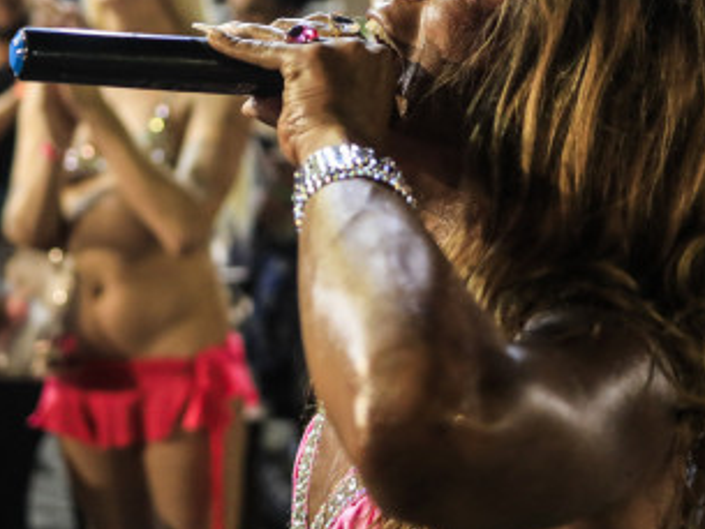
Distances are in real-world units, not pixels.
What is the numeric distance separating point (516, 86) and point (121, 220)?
1.96 metres

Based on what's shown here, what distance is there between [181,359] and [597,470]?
79.1 inches

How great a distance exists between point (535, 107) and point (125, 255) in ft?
6.47

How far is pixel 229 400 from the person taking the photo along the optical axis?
2997 mm

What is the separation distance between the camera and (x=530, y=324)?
3.64ft

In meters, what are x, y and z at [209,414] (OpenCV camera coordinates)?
(-0.33, 0.34, 2.94)

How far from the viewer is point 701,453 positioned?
1.22 metres

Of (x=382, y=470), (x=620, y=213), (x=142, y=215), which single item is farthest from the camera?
(x=142, y=215)

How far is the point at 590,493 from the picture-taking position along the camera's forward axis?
40.4 inches

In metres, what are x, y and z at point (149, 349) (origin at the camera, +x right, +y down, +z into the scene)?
(-0.47, 0.20, 2.95)

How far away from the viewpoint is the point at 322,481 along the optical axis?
134 cm

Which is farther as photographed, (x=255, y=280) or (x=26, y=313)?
(x=255, y=280)

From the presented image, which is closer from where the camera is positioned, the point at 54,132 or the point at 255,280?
the point at 54,132

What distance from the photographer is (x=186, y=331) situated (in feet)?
9.78

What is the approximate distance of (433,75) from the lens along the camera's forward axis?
120 cm

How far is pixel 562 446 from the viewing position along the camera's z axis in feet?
3.25

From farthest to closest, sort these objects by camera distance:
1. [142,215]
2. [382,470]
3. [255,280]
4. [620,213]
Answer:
[255,280]
[142,215]
[620,213]
[382,470]

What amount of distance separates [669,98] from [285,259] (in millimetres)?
3551

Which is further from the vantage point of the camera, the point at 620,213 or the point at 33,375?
the point at 33,375

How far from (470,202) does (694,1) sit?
266 millimetres

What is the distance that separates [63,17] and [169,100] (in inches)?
14.4

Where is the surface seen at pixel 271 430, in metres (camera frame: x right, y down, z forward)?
(-0.41, 0.83, 6.42)

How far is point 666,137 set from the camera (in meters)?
1.14
